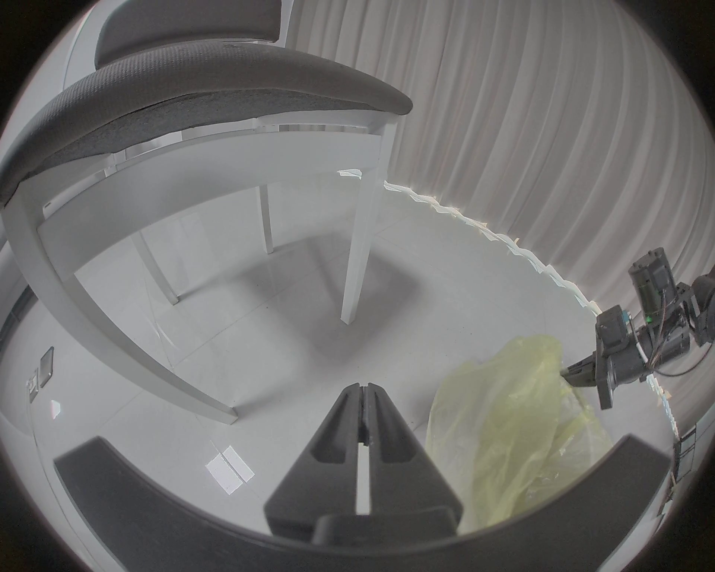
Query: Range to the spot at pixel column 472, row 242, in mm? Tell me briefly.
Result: The spot at pixel column 472, row 242 is at a depth of 918 mm.
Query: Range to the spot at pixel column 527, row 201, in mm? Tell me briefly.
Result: The spot at pixel column 527, row 201 is at a depth of 850 mm.
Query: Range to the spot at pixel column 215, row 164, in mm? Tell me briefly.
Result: The spot at pixel column 215, row 164 is at a depth of 93 mm.
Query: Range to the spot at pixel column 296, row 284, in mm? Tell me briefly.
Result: The spot at pixel column 296, row 284 is at a depth of 532 mm.
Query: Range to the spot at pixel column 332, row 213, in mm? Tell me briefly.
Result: The spot at pixel column 332, row 213 is at a depth of 866 mm.
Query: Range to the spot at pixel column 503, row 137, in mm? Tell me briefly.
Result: The spot at pixel column 503, row 137 is at a depth of 722 mm.
